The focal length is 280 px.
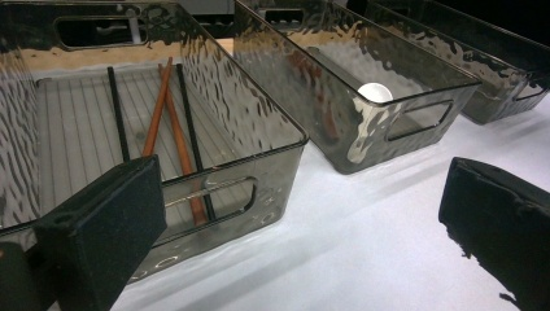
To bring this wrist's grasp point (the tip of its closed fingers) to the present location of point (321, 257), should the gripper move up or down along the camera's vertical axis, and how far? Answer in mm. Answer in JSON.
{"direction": "down", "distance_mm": 62}

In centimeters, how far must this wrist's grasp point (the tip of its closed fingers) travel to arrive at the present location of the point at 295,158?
5.0

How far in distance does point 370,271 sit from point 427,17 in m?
0.519

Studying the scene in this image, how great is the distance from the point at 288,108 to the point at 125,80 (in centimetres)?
18.6

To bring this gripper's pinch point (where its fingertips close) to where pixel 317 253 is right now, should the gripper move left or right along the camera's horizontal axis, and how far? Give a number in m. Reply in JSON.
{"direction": "right", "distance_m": 0.019}

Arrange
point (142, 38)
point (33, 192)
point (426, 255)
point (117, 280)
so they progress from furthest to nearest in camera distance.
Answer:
point (142, 38), point (426, 255), point (33, 192), point (117, 280)

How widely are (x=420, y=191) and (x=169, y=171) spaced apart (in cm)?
22.2

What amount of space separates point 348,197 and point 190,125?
160 mm

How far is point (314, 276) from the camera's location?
0.597ft

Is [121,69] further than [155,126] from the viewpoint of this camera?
Yes

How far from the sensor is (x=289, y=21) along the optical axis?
41.8 cm

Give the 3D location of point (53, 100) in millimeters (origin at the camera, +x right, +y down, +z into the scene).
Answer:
(-215, -54, 271)

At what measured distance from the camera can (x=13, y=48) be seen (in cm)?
25.0

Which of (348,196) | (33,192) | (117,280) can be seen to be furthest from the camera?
(348,196)

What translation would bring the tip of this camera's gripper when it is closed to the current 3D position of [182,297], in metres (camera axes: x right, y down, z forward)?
(-0.063, 0.074, 0.047)

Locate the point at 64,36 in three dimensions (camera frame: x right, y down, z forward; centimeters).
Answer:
(-21.7, -12.3, 28.7)

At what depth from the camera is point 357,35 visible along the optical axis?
0.385m

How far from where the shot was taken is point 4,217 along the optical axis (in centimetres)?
13.4

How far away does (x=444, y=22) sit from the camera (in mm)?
498

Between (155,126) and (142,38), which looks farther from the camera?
(142,38)

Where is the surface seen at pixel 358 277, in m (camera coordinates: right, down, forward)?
(0.055, 0.081, 0.186)

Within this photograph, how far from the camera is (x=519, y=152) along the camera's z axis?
0.329 meters

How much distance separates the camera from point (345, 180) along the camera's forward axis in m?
0.251

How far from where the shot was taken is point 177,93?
31.0 centimetres

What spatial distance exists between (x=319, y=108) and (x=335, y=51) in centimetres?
21.3

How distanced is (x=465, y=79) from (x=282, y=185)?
0.767 feet
